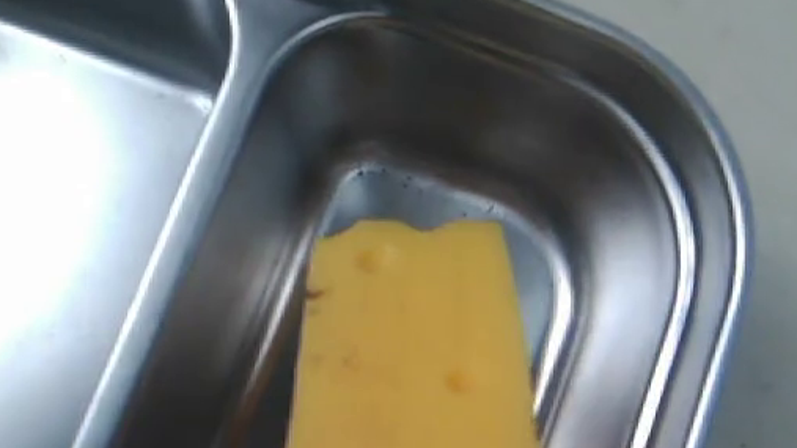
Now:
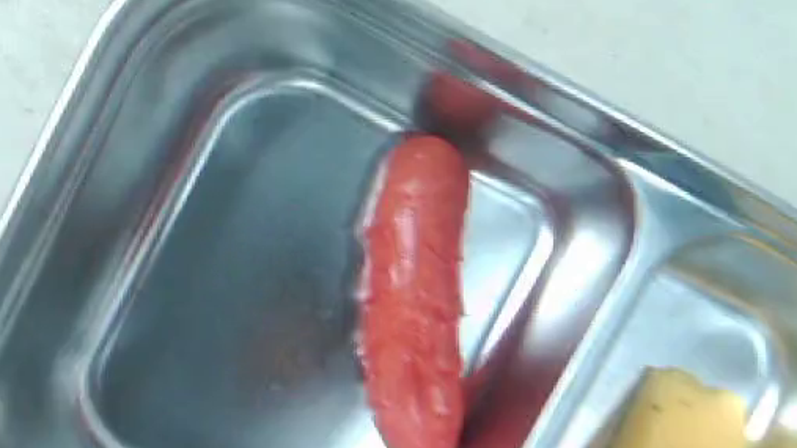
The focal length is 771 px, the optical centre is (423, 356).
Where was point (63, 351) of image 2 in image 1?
out of view
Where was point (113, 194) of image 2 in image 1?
out of view
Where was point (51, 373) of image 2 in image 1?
out of view
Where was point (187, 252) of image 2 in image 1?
out of view
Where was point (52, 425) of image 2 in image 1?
out of view
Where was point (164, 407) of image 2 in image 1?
out of view
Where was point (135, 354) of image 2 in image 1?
out of view
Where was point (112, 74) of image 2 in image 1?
out of view
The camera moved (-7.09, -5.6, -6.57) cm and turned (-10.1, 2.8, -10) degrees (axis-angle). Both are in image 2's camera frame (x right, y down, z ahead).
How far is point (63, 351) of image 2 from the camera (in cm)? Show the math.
In image 1: out of view, so can't triangulate
Depth by eye ~ 21.7 cm
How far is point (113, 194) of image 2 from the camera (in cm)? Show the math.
In image 1: out of view, so can't triangulate
Depth by eye ~ 19.9 cm
